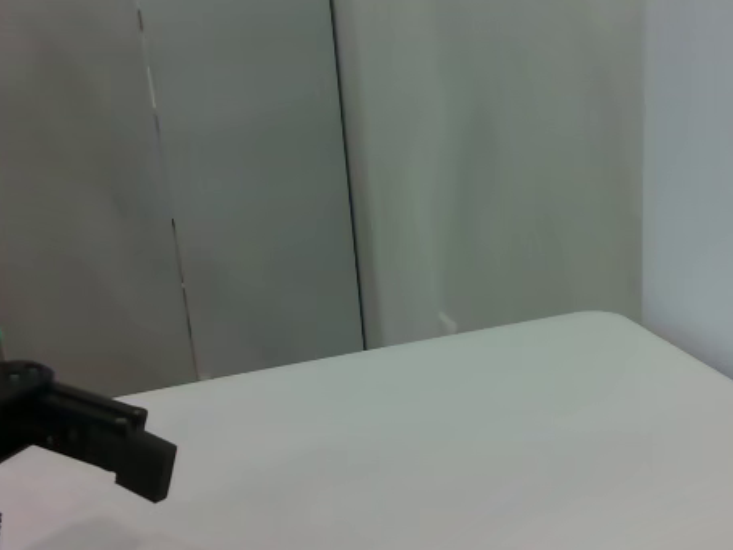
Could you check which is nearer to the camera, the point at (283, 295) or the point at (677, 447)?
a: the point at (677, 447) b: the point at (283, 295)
a
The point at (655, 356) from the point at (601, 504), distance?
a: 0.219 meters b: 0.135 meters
a
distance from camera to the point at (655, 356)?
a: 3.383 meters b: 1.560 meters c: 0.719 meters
c
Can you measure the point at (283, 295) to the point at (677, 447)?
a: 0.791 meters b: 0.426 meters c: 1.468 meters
c
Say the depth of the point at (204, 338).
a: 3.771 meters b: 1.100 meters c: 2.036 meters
c
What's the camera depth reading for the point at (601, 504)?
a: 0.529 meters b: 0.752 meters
a
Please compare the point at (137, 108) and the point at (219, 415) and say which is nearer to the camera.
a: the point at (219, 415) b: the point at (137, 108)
a
